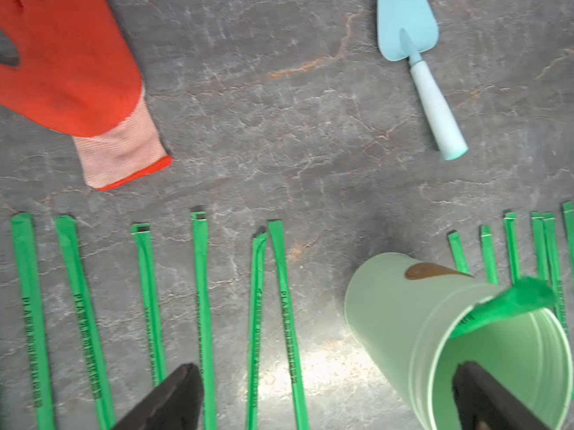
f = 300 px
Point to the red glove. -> (49, 46)
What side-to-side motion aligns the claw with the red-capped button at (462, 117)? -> I don't see any red-capped button in this image.
